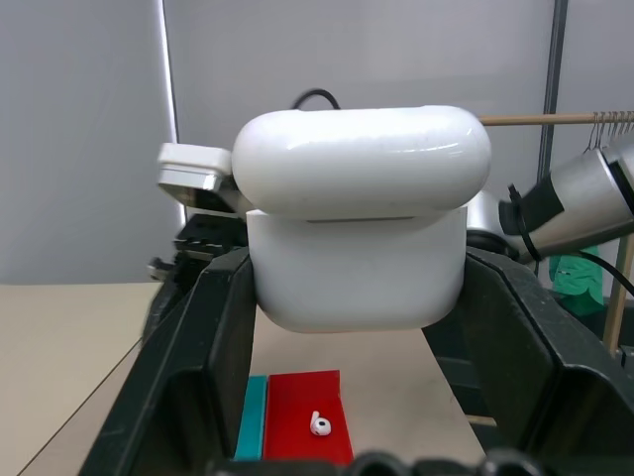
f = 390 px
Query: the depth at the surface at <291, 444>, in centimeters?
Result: 30.9 centimeters
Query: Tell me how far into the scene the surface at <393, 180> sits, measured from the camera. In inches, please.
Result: 2.8 inches
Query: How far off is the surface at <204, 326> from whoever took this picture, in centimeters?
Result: 6.5 centimeters
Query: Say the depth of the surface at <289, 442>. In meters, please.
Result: 0.311 meters
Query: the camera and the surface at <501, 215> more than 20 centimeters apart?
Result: yes
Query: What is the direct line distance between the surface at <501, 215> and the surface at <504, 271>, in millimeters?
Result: 258 millimeters
